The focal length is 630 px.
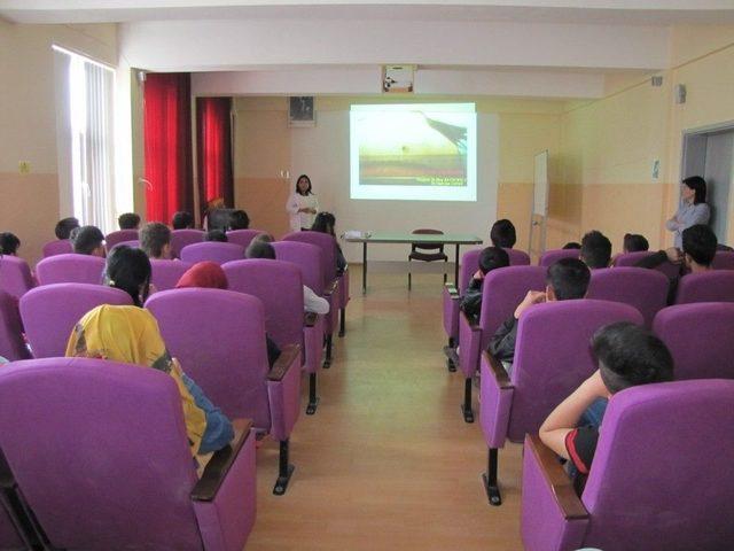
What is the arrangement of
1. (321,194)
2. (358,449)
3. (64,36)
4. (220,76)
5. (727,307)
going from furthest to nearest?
(321,194) → (220,76) → (64,36) → (358,449) → (727,307)

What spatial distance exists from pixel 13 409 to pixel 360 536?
1376 mm

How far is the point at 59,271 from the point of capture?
127 inches

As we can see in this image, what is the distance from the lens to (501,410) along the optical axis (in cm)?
238

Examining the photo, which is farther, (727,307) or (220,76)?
(220,76)

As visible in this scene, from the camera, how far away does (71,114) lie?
5.93 m

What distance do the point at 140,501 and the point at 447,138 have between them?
28.3 feet

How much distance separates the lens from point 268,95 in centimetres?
898

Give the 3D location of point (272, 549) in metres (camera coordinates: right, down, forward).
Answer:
(-0.33, 0.97, 2.23)

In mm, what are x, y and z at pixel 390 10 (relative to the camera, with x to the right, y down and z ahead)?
(175, -1964, 4680)

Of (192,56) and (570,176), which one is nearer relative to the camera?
(192,56)

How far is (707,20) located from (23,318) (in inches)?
196

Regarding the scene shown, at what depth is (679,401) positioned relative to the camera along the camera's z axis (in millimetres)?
1282

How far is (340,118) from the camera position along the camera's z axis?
9.82 metres

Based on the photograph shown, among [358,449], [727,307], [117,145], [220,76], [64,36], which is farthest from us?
[220,76]

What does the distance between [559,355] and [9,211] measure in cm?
451

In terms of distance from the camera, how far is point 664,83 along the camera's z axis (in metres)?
6.64

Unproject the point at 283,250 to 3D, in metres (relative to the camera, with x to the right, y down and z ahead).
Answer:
(-0.55, -0.16, 4.19)

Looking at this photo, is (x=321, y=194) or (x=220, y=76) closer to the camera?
(x=220, y=76)

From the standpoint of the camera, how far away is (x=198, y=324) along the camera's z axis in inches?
89.4

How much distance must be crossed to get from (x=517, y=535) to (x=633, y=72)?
597 cm

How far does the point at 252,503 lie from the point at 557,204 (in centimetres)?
905

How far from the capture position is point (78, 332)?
1663 mm
